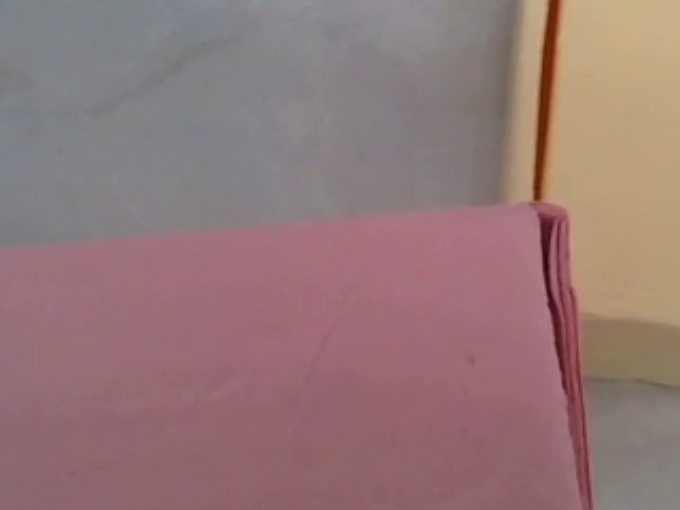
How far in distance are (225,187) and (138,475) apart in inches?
5.29

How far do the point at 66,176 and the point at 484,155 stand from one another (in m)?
0.098

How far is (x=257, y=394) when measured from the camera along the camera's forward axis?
73 millimetres

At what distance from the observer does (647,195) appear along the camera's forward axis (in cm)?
15.0

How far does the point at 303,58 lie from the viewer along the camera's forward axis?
0.687ft

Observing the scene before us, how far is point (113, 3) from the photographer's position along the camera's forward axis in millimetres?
216

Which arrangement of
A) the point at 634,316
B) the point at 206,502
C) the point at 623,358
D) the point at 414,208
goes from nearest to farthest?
the point at 206,502, the point at 634,316, the point at 623,358, the point at 414,208

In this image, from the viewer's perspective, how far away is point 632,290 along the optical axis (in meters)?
0.145

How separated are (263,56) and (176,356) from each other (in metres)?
0.147

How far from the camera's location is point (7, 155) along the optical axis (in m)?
0.205

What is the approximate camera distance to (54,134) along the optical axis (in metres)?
0.206

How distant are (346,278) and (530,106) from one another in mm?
92

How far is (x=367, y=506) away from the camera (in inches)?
2.67

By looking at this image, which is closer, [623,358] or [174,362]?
[174,362]

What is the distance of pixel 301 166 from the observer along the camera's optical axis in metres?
0.201

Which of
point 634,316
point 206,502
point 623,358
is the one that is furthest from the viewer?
point 623,358

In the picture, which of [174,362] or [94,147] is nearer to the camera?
[174,362]

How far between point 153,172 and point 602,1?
0.108m

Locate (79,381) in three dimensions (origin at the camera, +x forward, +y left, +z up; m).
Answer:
(0.075, 0.022, -0.011)

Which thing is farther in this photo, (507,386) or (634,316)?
(634,316)

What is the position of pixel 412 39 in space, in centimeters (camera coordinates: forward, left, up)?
(21.0, -1.8, 5.4)

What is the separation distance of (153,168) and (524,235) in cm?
14.0

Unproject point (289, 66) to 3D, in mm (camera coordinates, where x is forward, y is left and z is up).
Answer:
(209, 12, 46)
